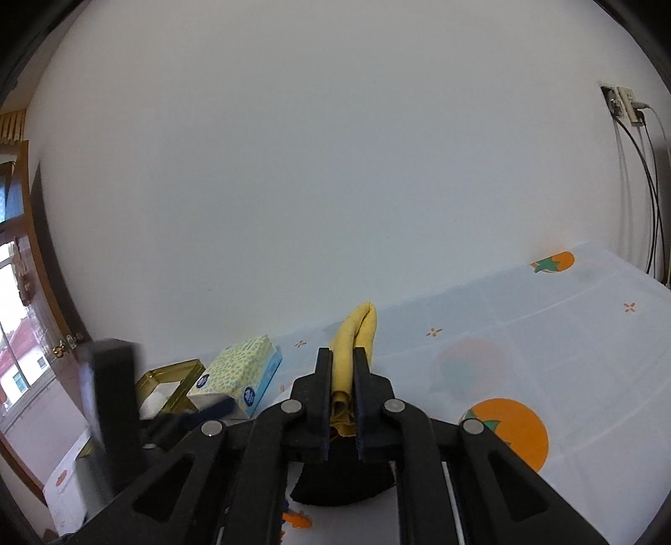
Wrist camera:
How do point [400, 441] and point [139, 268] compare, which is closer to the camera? point [400, 441]
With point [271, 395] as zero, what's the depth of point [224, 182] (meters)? 0.05 m
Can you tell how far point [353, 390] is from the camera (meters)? 0.10 m
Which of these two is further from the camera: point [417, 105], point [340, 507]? point [417, 105]
